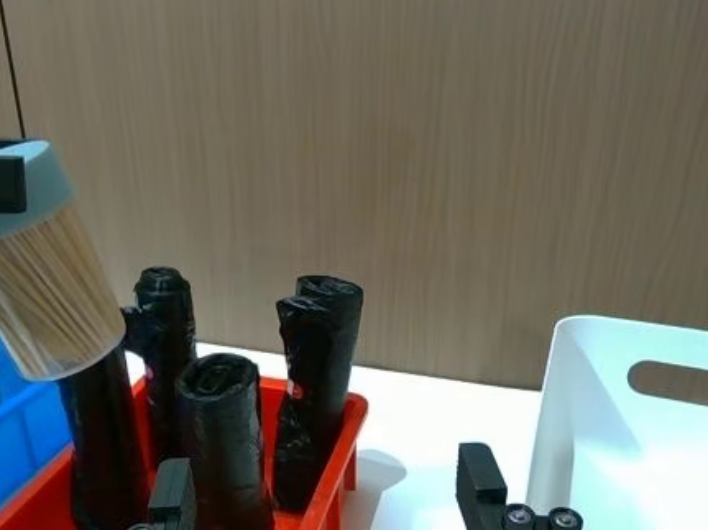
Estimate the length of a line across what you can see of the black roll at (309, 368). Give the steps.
Real size ~ 16.6 cm
Edge pixels: (290, 509), (323, 276)
Size in pixels = sqrt((323 - 290)**2 + (509 - 276)**2) = 235 px
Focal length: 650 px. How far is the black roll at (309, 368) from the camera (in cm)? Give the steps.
Distance from the camera = focal length * real size / size in pixels = 650 * 16.6 / 235 = 45.9 cm
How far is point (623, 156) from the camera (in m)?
0.517
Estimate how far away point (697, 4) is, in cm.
46.6
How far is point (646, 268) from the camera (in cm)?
54.3
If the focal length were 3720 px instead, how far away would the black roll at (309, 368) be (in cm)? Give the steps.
Distance from the camera = focal length * real size / size in pixels = 3720 * 16.6 / 235 = 262.8 cm
